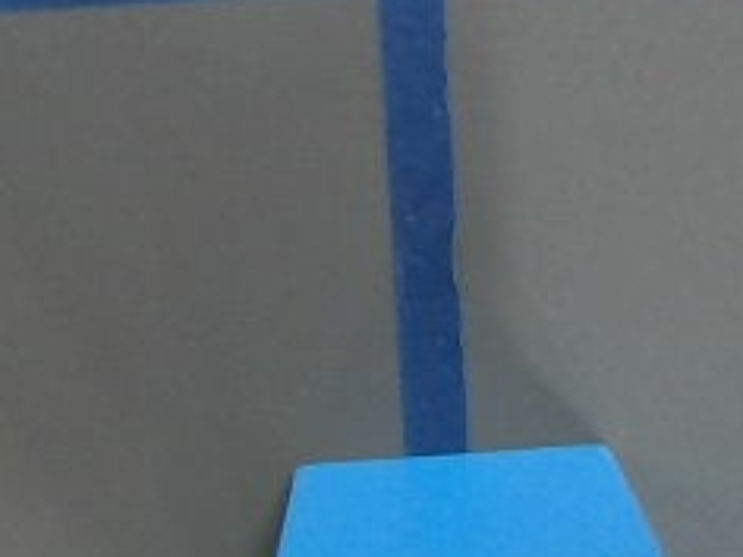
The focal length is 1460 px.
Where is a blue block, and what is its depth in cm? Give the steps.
Location: (539, 542)
Edge pixels: (285, 530), (643, 516)
Apparent size = sqrt((643 - 285)^2 + (530 - 516)^2) = 358 px
Actual size: about 4.8 cm
Depth = focal length * actual size / apparent size = 1460 * 4.8 / 358 = 19.6 cm
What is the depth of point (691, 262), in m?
0.224
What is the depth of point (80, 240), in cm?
22.4
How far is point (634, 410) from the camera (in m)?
0.226
